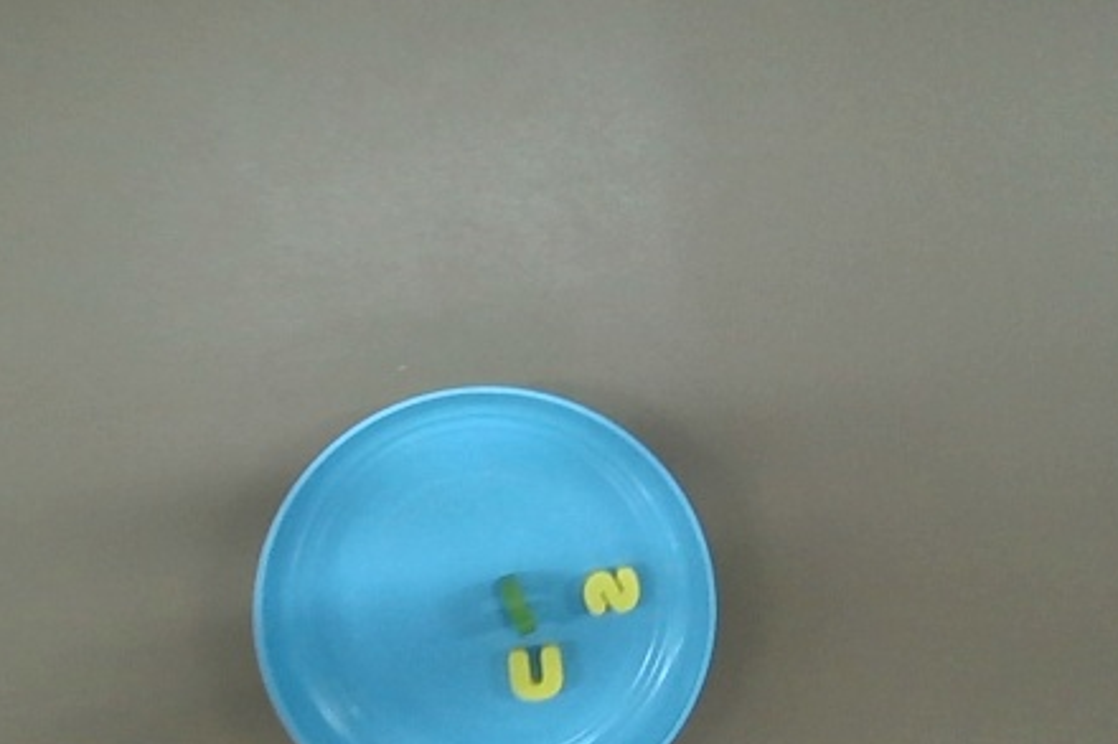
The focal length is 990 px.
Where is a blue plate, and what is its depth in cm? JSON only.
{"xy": [448, 676], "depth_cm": 44.1}
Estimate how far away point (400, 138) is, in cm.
42.3
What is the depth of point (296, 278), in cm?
42.8
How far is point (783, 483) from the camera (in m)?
0.441
